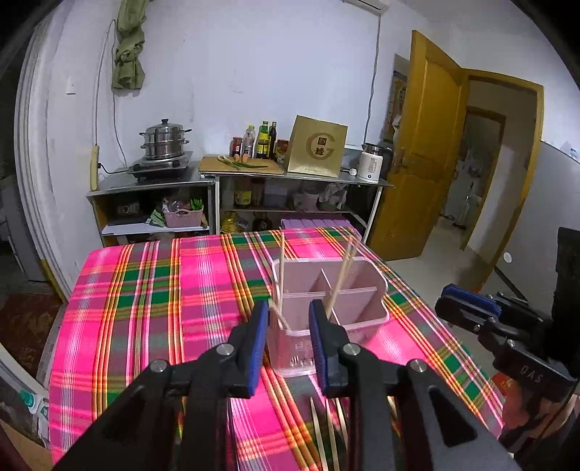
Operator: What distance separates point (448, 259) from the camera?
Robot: Close to 2.096 meters.
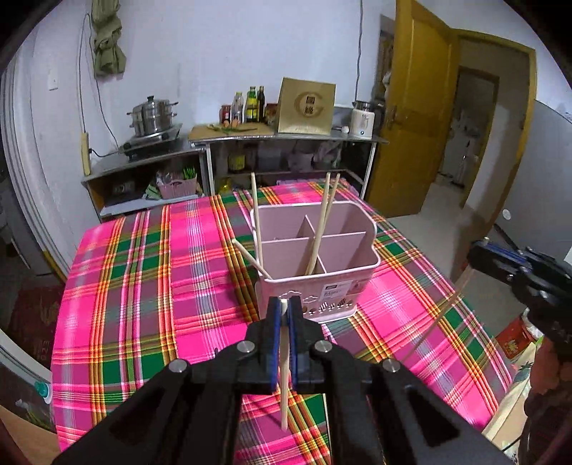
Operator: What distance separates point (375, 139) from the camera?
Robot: Close to 1.177 meters.
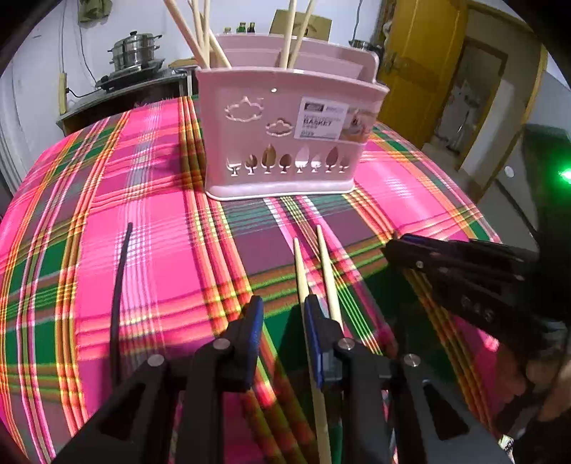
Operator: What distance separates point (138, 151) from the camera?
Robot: Close to 0.223 meters.
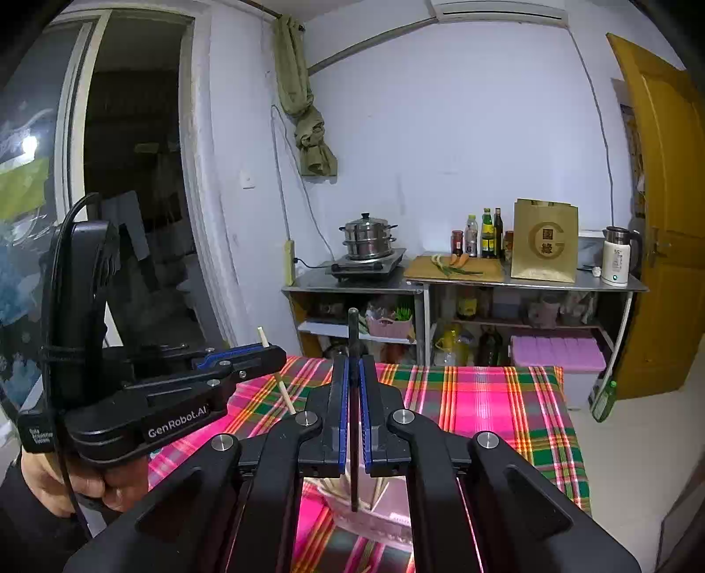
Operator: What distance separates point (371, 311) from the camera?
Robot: Close to 1.333 meters.
